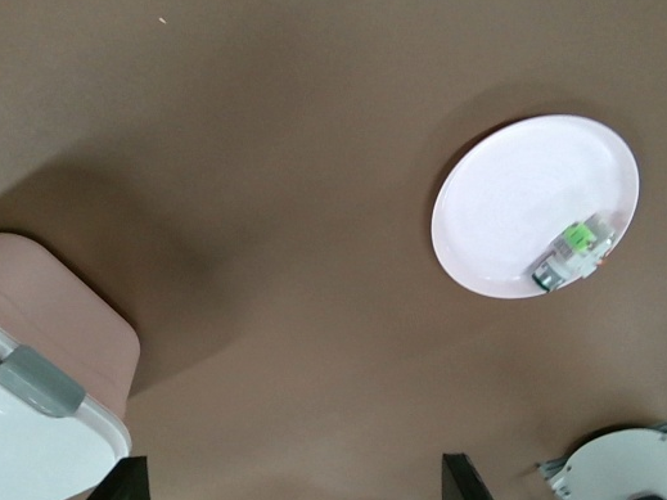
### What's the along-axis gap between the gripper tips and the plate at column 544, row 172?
approximately 291mm

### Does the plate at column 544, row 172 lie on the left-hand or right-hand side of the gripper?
right

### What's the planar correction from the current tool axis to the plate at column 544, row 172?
right: 206mm; up: 125mm

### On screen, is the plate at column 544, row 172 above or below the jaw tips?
above

